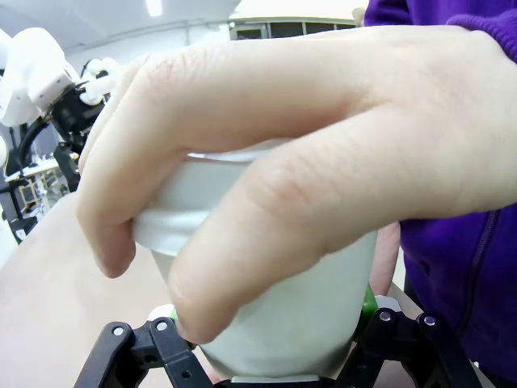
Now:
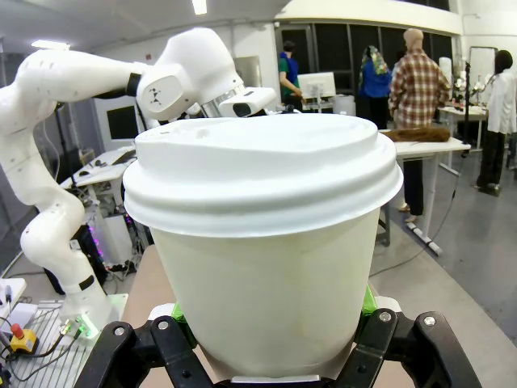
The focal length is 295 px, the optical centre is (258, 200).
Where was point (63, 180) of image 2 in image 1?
[12, 173]
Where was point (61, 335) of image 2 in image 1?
out of view
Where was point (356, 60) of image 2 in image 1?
hidden
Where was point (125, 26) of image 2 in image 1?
[82, 29]
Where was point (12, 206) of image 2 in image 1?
out of view
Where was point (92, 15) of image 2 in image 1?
[49, 16]
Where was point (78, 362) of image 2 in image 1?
out of view
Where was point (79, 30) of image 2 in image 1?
hidden
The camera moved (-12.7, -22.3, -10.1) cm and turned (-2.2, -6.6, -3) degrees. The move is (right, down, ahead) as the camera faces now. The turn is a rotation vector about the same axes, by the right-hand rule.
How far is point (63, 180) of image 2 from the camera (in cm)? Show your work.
Same point in image 1: (12, 173)
Lens distortion: too large to triangulate
Depth by eye ≈ 212.1 cm
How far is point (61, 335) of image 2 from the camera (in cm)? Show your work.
Same point in image 1: out of view, so can't triangulate
Depth by eye ≈ 64.2 cm
